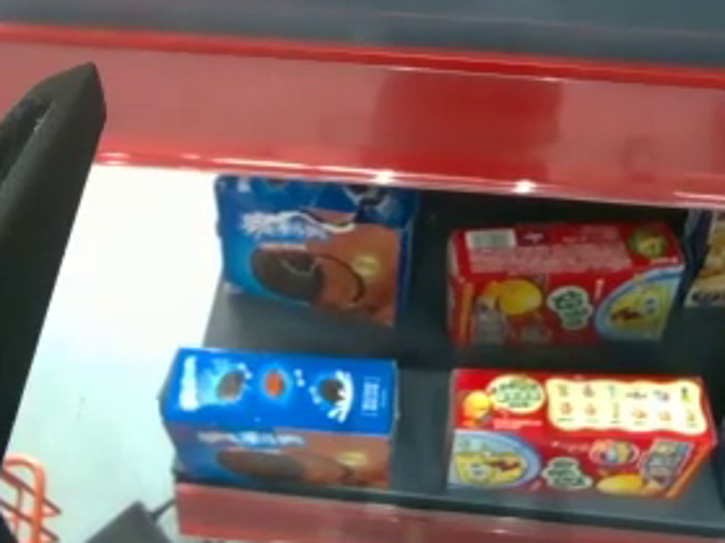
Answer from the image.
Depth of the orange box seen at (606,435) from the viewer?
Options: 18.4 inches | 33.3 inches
18.4 inches
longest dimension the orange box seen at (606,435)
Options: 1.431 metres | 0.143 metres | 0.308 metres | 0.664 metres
0.143 metres
